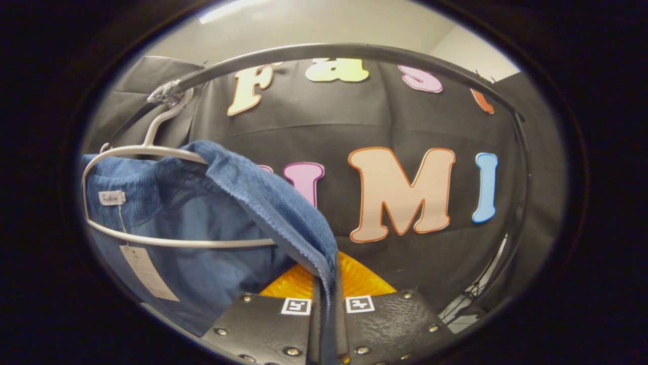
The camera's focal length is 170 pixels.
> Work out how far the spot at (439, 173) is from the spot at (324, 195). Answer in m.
0.357 m.
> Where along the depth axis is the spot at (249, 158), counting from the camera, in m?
0.484 m.
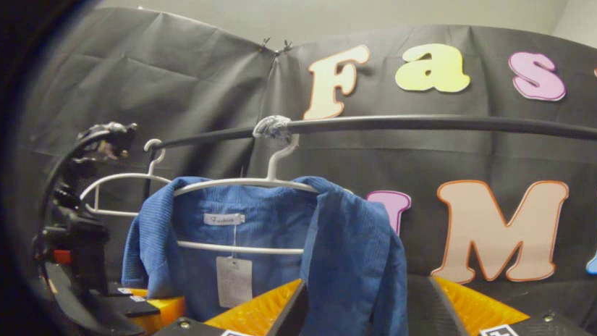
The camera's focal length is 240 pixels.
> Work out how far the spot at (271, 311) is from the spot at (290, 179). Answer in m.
0.684 m.
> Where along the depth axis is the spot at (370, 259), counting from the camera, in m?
0.281 m.
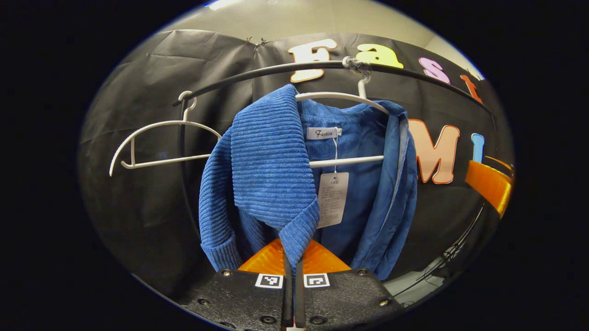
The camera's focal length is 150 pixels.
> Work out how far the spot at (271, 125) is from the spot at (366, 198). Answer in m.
0.180 m.
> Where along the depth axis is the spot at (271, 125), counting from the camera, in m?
0.089 m.
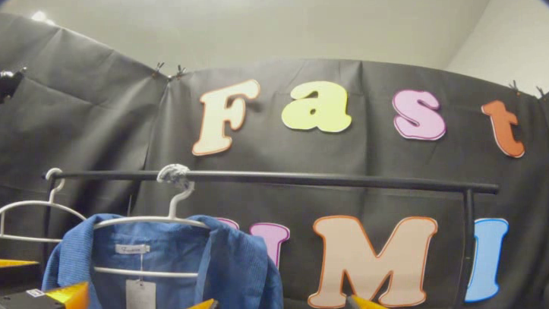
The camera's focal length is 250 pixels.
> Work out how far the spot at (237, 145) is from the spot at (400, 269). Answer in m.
0.685 m.
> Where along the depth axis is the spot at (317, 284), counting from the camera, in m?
0.557 m.
